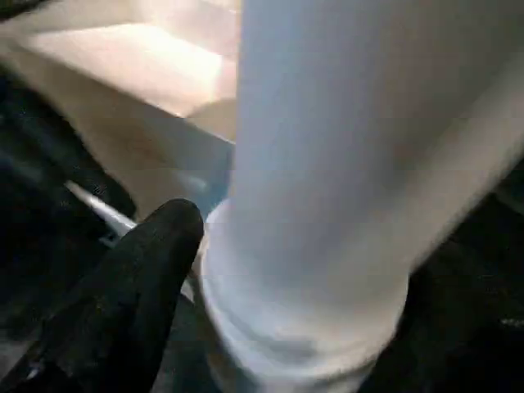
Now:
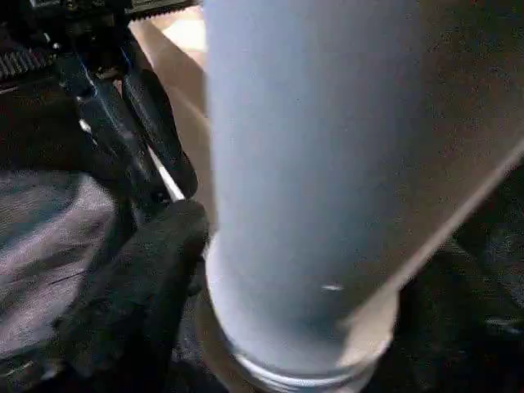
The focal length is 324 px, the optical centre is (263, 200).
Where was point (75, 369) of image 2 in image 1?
on the gripper
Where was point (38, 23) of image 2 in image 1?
out of view
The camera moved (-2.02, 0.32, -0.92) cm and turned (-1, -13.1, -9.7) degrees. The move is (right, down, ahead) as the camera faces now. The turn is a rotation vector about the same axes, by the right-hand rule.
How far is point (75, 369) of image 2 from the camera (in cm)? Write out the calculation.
In image 1: it moves with the camera, so can't triangulate
Depth ≈ 5.3 cm
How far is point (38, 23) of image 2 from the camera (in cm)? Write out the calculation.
In image 1: out of view, so can't triangulate
Depth ≈ 14.6 cm
